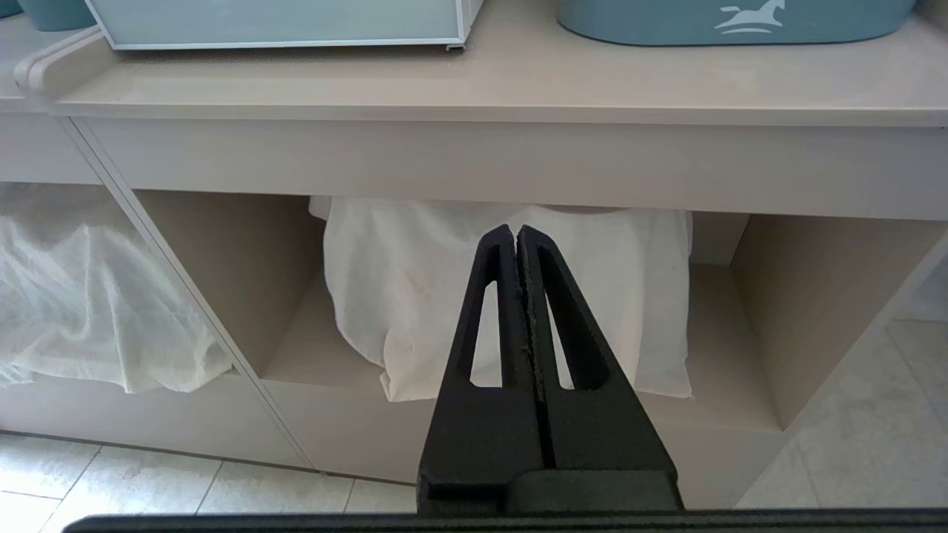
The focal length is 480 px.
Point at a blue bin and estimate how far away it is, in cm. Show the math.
Position in the image: (653, 23)
Edge pixels: (560, 22), (903, 22)
Apparent size = 903 - 560 = 343 px
Real size ≈ 31.2 cm
Distance from the camera = focal length × real size / apparent size = 480 × 31.2 / 343 = 43.7 cm
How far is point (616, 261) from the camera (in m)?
0.614
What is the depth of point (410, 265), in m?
0.679
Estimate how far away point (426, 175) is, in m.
0.453
